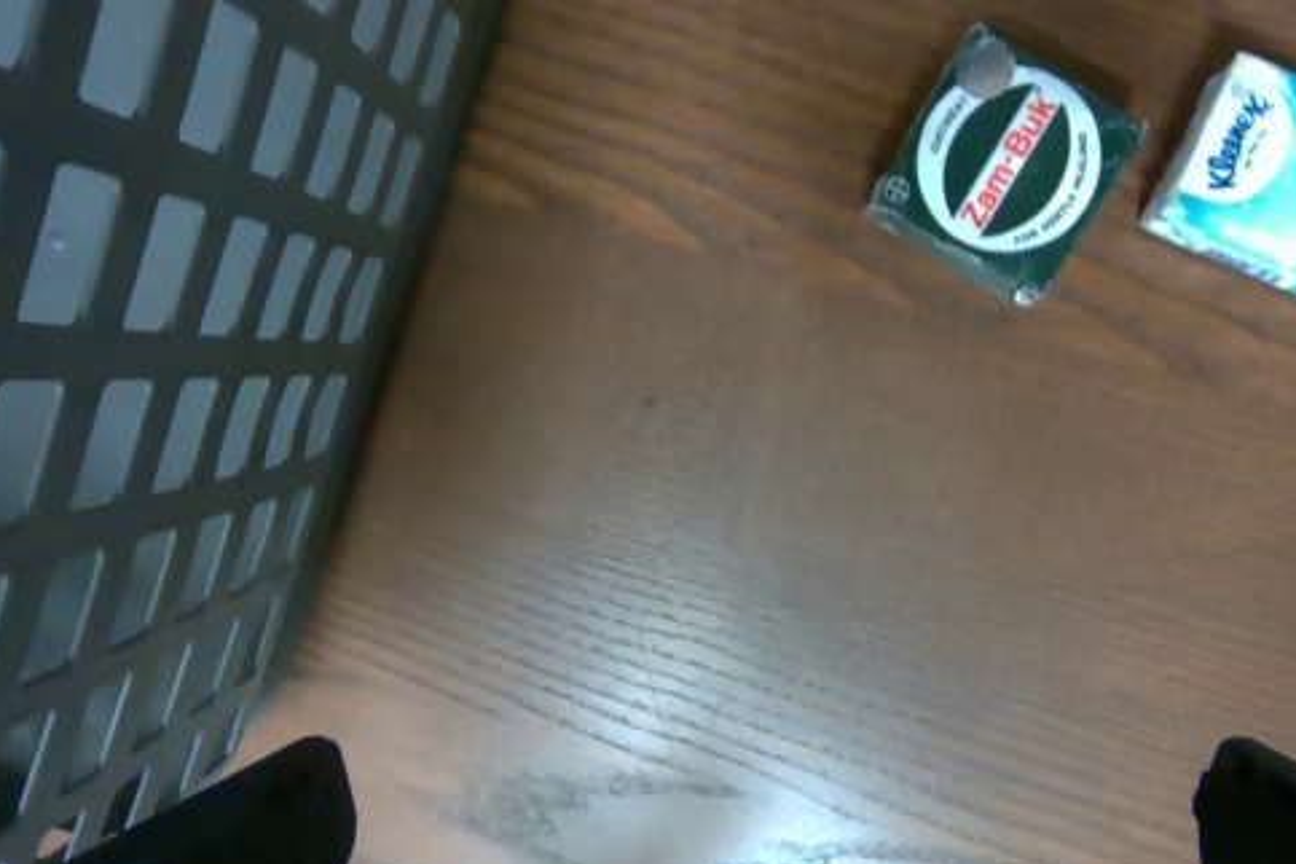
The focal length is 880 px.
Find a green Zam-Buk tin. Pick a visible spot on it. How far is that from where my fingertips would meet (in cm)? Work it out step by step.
Where the fingertips would meet: at (757, 793), depth ≈ 9.5 cm
Green Zam-Buk tin: at (1018, 146), depth ≈ 26.3 cm
Ahead = object depth - fingertip depth = 26.3 - 9.5 = 16.8 cm
Right of the fingertips ≈ 7.7 cm
Down from the fingertips ≈ -13.6 cm
Total distance = sqrt(ahead^2 + right^2 + down^2) = sqrt(16.8^2 + 7.7^2 + (-13.6)^2) = 22.9 cm
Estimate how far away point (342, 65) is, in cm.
19.6
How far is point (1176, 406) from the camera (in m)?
0.29
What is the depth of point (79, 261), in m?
0.14
